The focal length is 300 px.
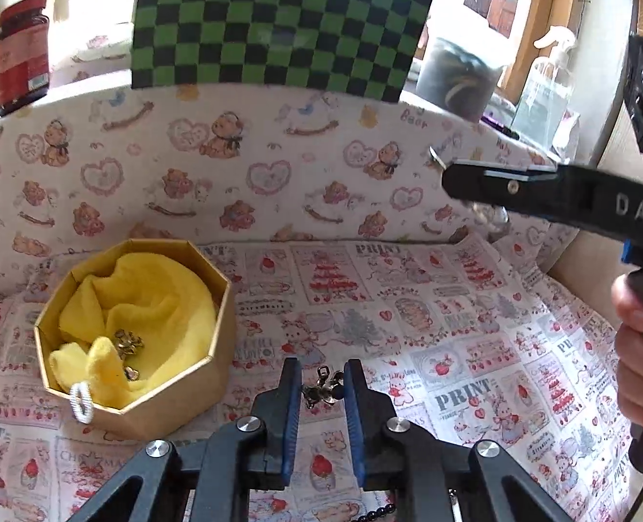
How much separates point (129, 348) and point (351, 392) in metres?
0.14

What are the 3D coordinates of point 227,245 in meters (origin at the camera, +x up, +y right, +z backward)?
(0.015, -0.083, -0.255)

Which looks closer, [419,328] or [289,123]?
[289,123]

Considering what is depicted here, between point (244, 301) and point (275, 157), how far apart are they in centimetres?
11.1

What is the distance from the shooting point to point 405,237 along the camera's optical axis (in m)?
0.32

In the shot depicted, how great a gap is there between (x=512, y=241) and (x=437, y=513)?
404mm

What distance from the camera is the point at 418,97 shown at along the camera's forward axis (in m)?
0.26

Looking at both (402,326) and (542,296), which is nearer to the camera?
(402,326)

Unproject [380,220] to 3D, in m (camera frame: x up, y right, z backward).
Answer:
(0.042, 0.059, -0.294)

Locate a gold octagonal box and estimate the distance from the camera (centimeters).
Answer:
(185, 384), 11.4 centimeters

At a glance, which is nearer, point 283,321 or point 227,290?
point 227,290

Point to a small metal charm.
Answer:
(321, 389)

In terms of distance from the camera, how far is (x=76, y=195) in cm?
17.2

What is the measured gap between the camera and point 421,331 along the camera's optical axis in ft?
0.72

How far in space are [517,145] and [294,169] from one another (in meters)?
0.26

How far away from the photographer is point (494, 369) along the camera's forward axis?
0.20 m

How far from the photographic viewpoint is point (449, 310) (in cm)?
24.3

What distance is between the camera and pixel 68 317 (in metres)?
0.13

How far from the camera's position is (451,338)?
218 millimetres

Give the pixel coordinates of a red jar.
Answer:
[22,53]
